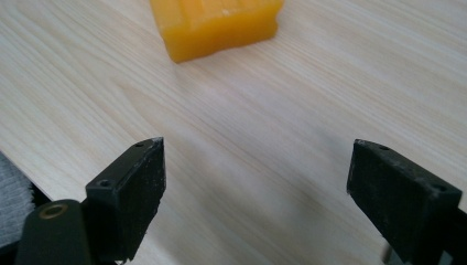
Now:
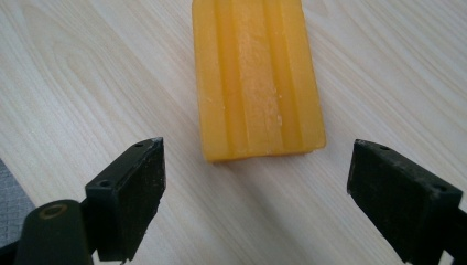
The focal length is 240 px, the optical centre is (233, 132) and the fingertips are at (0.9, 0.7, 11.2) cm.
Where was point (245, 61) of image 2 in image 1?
out of view
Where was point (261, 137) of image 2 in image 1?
[216, 3]
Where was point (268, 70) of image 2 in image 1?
out of view
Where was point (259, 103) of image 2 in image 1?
out of view
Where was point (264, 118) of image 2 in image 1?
out of view
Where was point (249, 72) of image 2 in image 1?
out of view
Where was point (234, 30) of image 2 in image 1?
out of view
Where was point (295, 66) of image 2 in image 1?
out of view
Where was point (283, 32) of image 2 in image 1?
out of view
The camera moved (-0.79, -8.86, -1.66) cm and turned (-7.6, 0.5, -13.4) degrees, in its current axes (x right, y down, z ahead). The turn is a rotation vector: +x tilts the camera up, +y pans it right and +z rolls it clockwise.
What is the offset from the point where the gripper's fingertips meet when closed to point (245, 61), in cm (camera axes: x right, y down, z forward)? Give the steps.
Same point in image 1: out of view, so can't triangulate
Depth ~ 14.1 cm
Right of the camera = (x - centre x) * depth / focal length = (245 - 233) * 14.1 / 240 = 0.7 cm
Down from the camera = (y - centre y) * depth / focal length = (61 - 132) * 14.1 / 240 = -4.2 cm
Offset = (right, down, depth) - fingertips = (0.7, -4.2, 14.1) - (0.9, 0.7, 11.2) = (-0.2, -4.9, 2.9) cm
Is that point where the fingertips would close? no
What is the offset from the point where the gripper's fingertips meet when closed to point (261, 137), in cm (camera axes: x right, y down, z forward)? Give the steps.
Same point in image 1: (216, 3)
Lens distortion: small
Without the rotation = (216, 3) rotated by (7.6, -0.5, 13.4) degrees = (249, -42)
Shift in y = -42 - 137 = -179 px
Pixels from centre = -42 - 132 = -174 px
Depth = (focal length * move down - pixels from centre * move ahead) / shift = (240 * (-8.86) - (-174) * (-1.66)) / (-179) = (-2126.4 - 288.84) / (-179) = -2415.24 / (-179) = 13.5 cm
Right of the camera = (x - centre x) * depth / focal length = (261 - 233) * 13.5 / 240 = 1.6 cm
Down from the camera = (y - centre y) * depth / focal length = (137 - 132) * 13.5 / 240 = 0.3 cm
Offset = (right, down, depth) - fingertips = (1.6, 0.3, 13.5) - (0.9, 0.7, 11.2) = (0.7, -0.4, 2.3) cm
Is that point where the fingertips would close? no
